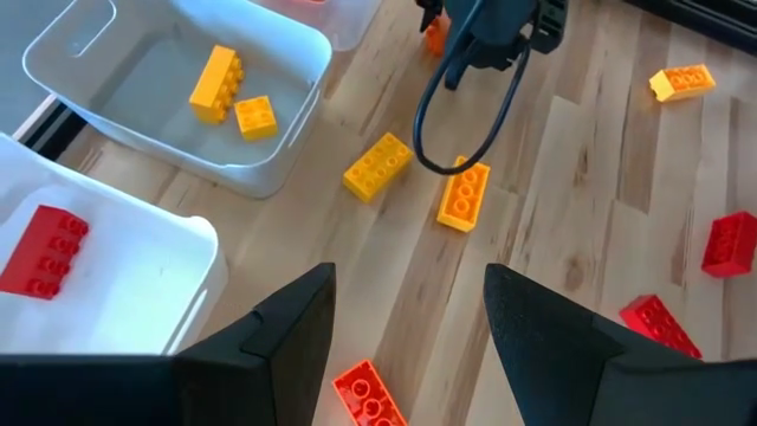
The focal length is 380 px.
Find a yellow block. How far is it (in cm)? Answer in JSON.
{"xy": [219, 82], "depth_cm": 33.7}
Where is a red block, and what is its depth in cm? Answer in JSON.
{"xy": [38, 266], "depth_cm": 26.9}
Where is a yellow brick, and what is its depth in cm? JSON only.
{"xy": [387, 157], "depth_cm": 35.3}
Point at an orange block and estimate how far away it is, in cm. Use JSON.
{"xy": [466, 184], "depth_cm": 35.7}
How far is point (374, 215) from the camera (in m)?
0.353
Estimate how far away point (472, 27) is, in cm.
28.7
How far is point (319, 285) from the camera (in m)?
0.087
